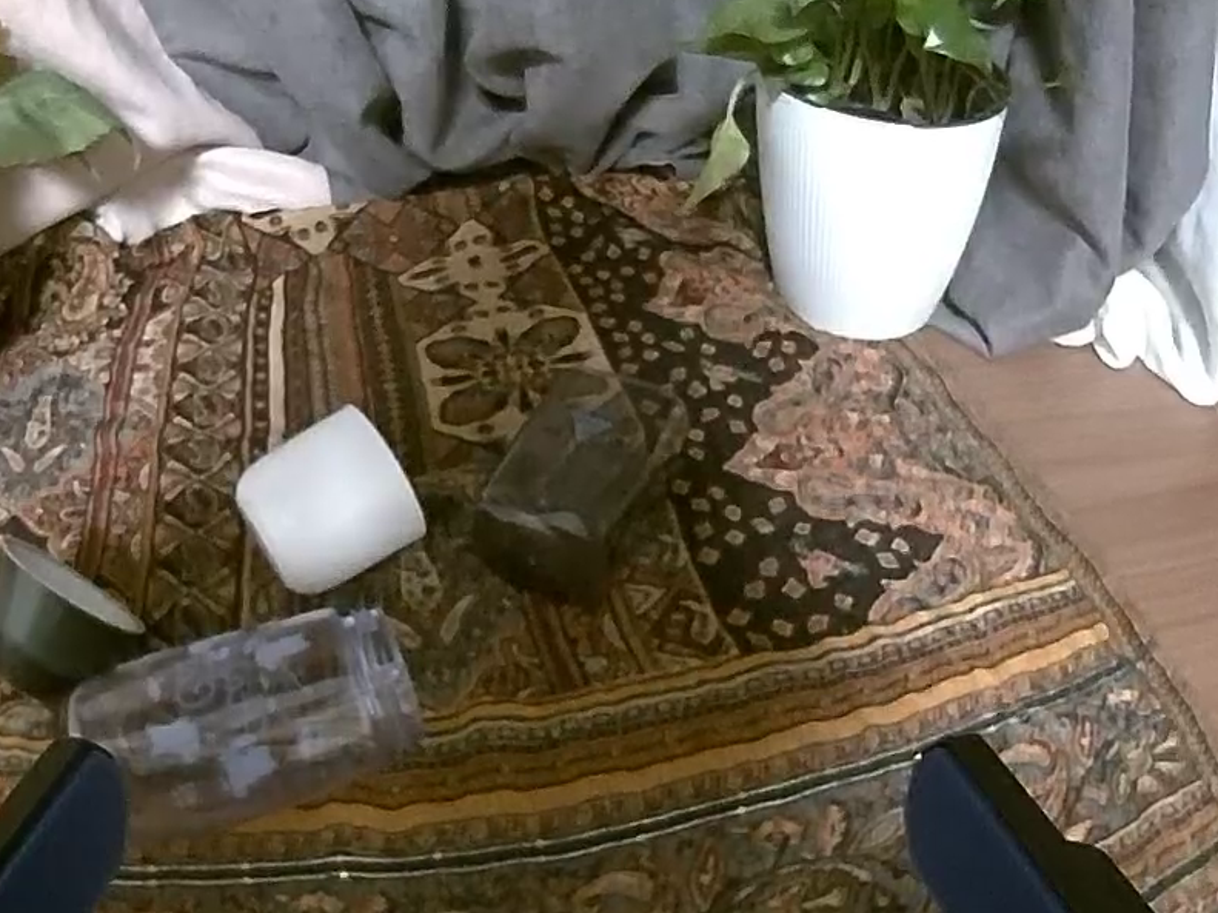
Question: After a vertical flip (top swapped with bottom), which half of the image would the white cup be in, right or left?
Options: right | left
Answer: left

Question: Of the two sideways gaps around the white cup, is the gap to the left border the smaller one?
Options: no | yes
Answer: yes

